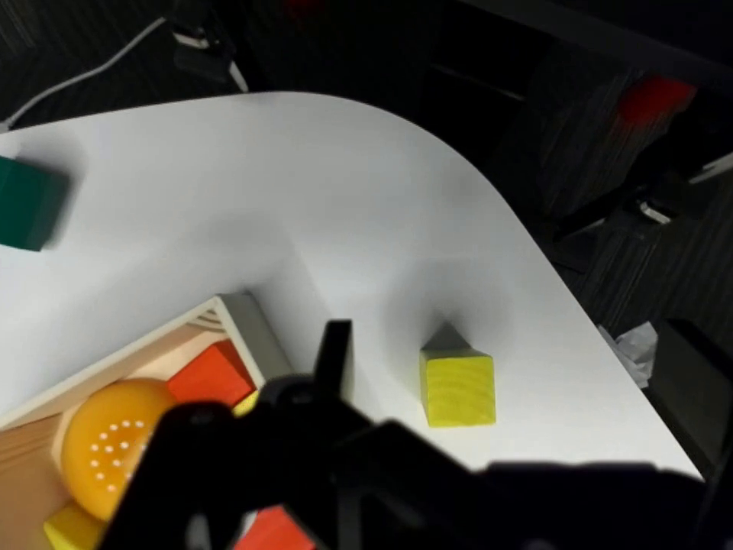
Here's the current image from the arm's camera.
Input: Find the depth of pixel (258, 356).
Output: approximately 24.2 cm
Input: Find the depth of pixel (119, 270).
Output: approximately 30.2 cm
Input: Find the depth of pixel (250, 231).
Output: approximately 30.1 cm
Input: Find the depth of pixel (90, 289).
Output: approximately 30.2 cm
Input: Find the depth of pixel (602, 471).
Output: approximately 9.3 cm
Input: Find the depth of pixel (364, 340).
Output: approximately 29.7 cm
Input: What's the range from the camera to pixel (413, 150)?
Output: approximately 30.0 cm
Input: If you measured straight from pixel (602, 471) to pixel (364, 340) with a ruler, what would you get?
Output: approximately 20.8 cm
